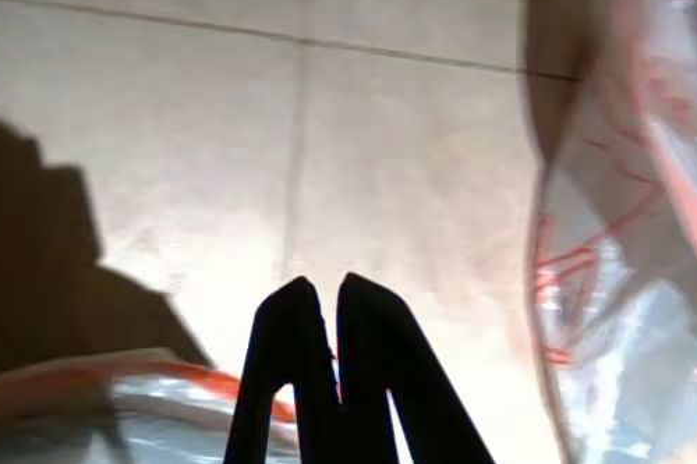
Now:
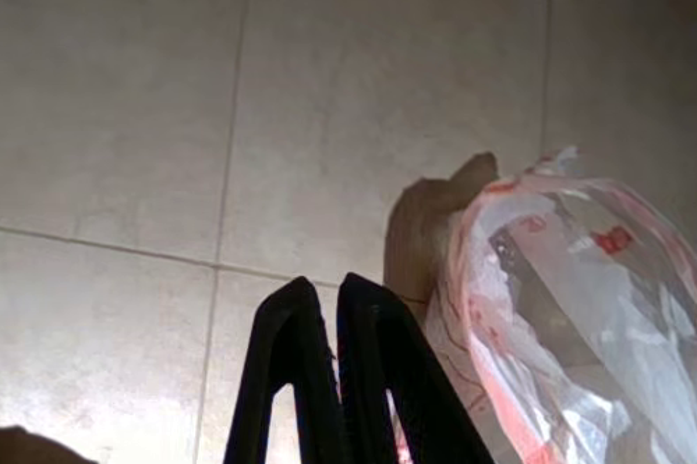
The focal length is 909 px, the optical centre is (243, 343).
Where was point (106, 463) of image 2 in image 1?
[176, 294]
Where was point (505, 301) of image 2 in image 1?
[695, 64]
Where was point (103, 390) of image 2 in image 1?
[170, 205]
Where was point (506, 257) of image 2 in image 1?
[696, 3]
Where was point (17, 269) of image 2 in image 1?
[52, 55]
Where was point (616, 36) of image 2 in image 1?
out of view
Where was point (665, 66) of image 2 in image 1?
out of view
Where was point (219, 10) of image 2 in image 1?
out of view
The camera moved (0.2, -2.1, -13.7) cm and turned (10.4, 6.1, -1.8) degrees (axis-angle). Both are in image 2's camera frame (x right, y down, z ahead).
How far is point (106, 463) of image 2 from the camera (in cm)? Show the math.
In image 1: (176, 294)
Lens distortion: small
Corrected for the turn = (176, 294) rotated by (-10.4, -6.1, 1.8) degrees = (76, 457)
Shift in x = 76 − 106 = -30 px
Pixels from centre = 76 − 243 = -167 px
Depth = (focal length × move right − pixels from centre × move ahead) ÷ shift = (909 × 0.2 − (-167) × (-13.7)) ÷ (-30) = (181.8 − 2287.9) ÷ (-30) = -2106.1 ÷ (-30) = 70.2 cm
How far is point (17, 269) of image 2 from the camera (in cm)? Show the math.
In image 1: (52, 55)
Lens distortion: small
Corrected for the turn = (52, 55) rotated by (-10.4, -6.1, 1.8) degrees = (-35, 216)
Shift in y = 216 − 269 = -53 px
Pixels from centre = 216 − 343 = -127 px
Depth = (focal length × move down − pixels from centre × move ahead) ÷ shift = (909 × (-2.1) − (-127) × (-13.7)) ÷ (-53) = (-1908.9 − 1739.9) ÷ (-53) = -3648.8 ÷ (-53) = 68.8 cm
